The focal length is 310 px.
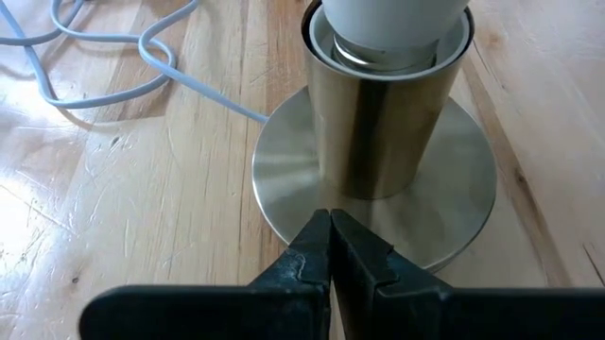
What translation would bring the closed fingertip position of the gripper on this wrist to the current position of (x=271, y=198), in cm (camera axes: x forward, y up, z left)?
(2.2, 0.8, 2.4)

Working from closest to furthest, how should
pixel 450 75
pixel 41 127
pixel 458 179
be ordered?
1. pixel 450 75
2. pixel 458 179
3. pixel 41 127

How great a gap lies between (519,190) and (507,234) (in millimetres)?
23

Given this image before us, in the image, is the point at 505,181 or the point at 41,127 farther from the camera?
the point at 41,127

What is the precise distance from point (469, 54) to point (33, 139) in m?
0.258

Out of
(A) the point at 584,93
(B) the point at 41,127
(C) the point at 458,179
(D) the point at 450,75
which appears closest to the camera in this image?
(D) the point at 450,75

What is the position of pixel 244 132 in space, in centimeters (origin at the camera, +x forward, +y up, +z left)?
(16.3, 2.1, 3.2)

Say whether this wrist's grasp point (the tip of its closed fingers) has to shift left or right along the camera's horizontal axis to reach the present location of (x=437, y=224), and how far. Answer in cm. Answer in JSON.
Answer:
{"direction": "right", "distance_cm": 4.1}

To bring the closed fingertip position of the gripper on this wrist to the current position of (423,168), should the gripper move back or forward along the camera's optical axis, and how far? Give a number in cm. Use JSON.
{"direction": "forward", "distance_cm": 2.0}

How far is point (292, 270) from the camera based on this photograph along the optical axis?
64 mm

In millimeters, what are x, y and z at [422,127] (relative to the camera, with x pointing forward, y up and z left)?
(93, 14, -36)

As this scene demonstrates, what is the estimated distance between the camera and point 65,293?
130 mm

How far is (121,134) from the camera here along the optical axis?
0.562 ft

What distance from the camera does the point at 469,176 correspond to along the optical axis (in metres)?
0.128

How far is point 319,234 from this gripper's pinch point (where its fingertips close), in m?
0.027

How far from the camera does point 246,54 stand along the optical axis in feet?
0.637

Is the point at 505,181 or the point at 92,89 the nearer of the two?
the point at 505,181

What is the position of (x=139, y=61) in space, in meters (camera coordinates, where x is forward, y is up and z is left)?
(0.202, 0.074, 0.110)

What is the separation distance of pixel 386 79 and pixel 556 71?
5.83 inches

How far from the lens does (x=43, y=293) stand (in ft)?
0.428

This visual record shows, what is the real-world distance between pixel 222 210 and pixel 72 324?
74 mm

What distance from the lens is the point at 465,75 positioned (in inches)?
6.59

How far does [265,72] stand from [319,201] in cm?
9.8

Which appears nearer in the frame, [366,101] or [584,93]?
[366,101]

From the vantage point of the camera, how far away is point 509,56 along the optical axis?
17.1 cm

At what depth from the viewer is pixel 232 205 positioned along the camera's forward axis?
0.466ft

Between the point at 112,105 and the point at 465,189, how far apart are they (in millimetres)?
198
